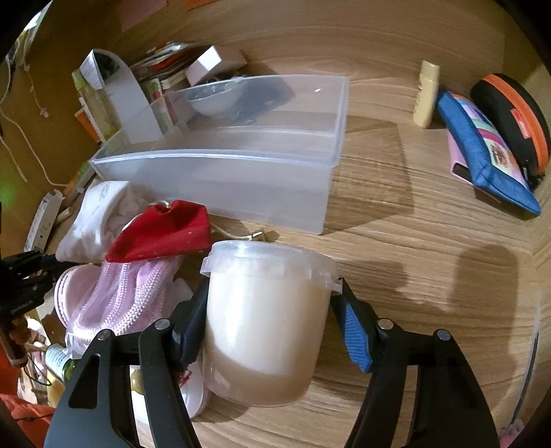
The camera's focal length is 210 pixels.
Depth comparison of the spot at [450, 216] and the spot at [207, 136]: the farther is the spot at [207, 136].
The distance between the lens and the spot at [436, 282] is 11.8 centimeters.
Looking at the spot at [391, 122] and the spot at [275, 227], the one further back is the spot at [391, 122].
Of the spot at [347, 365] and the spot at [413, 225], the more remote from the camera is the spot at [413, 225].
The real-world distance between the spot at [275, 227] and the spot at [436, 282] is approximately 13.4 centimeters.
